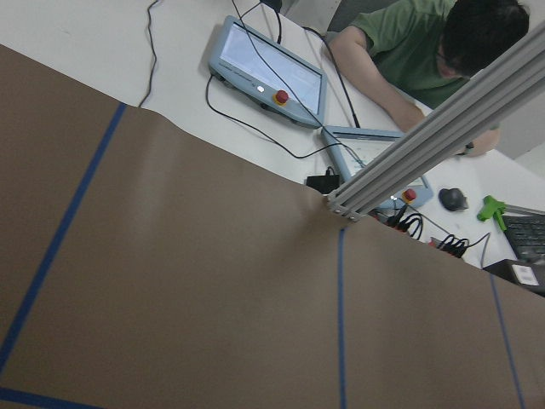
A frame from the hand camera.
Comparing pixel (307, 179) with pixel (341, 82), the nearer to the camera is pixel (307, 179).
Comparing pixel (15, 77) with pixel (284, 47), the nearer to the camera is pixel (15, 77).
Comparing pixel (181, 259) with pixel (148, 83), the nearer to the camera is pixel (181, 259).
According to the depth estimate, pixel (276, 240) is 23.9 inches from the camera.
